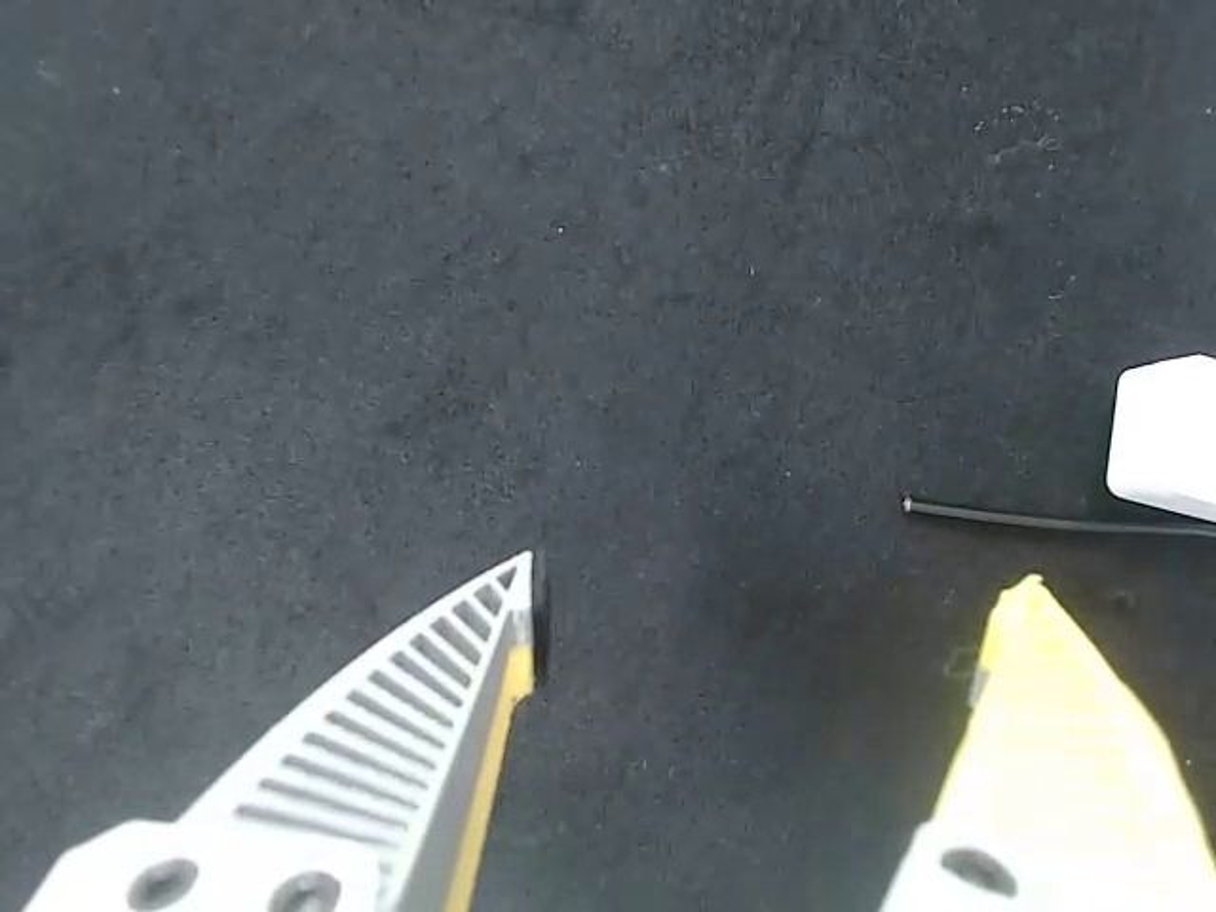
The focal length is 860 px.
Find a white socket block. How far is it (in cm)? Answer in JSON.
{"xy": [1163, 436], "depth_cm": 18.0}
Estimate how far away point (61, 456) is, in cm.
19.7
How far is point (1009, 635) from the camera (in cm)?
10.8
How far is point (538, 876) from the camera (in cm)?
19.3
